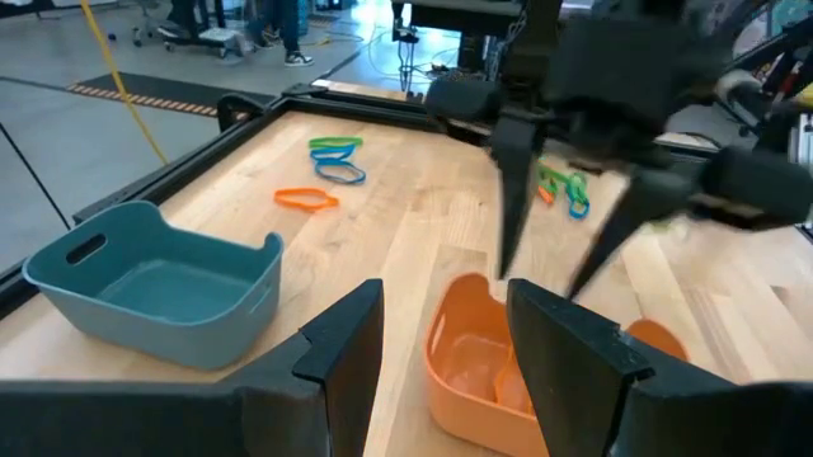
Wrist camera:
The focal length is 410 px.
How far forward until the jaws are level with the orange basket at (480, 406), in centimetres? 7.5
Tool frame: the orange basket at (480, 406)'s up/down offset from the tool axis, in centimetres? 10.4 down
Estimate how much forward motion is left before the fingertips draw even with the turquoise basket at (159, 287). Answer in centimetres. 20.3
Relative to the gripper, how far over to the left or right is the orange basket at (480, 406), in centimetres? 2.7 right
From the wrist camera, does the turquoise basket at (159, 287) show up left or right of the gripper? left
